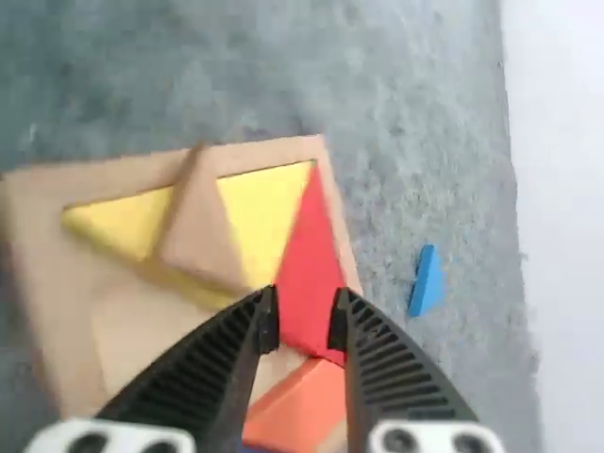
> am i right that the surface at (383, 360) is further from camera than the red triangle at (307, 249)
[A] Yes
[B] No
[B]
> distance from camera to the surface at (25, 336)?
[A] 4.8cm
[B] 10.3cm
[B]
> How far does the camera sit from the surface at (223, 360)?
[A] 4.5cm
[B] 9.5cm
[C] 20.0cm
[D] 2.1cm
[B]
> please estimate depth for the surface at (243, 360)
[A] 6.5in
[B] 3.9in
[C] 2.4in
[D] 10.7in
[B]
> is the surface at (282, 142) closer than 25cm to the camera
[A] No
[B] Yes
[B]
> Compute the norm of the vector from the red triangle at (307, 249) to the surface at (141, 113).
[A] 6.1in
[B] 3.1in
[B]
